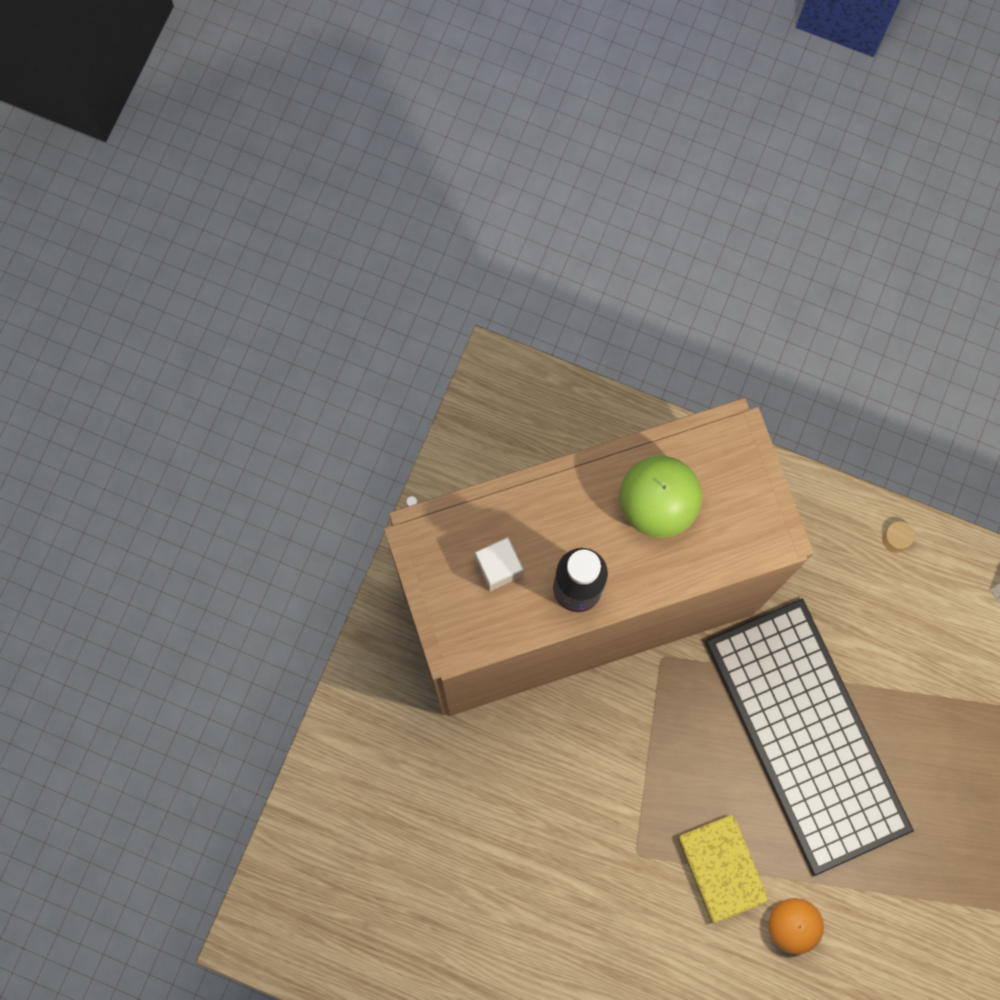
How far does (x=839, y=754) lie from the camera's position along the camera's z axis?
6.778 ft

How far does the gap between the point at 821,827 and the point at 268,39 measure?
69.47 inches

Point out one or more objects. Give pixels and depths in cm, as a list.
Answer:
- bottle (580, 579): 162.7 cm
- cylinder (898, 537): 211.5 cm

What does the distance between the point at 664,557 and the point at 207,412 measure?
1.37m

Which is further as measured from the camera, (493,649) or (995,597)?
(995,597)

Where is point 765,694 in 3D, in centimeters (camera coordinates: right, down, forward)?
(31.5, 23.1, 208.1)

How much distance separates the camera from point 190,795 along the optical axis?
280.5 cm

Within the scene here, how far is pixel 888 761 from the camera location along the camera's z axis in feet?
6.83

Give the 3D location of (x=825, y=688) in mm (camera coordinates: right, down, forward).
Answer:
(386, 224, 2083)

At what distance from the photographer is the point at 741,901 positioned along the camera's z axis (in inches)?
79.60

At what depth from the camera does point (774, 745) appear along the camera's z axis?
2068 millimetres

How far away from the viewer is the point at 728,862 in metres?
2.03

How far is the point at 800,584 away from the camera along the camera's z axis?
2129mm

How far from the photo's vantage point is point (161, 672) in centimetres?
284.7

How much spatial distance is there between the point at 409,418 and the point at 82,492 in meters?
0.56

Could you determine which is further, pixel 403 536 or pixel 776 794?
pixel 776 794

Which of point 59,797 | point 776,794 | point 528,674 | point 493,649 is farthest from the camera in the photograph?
point 59,797

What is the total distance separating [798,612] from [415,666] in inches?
18.24
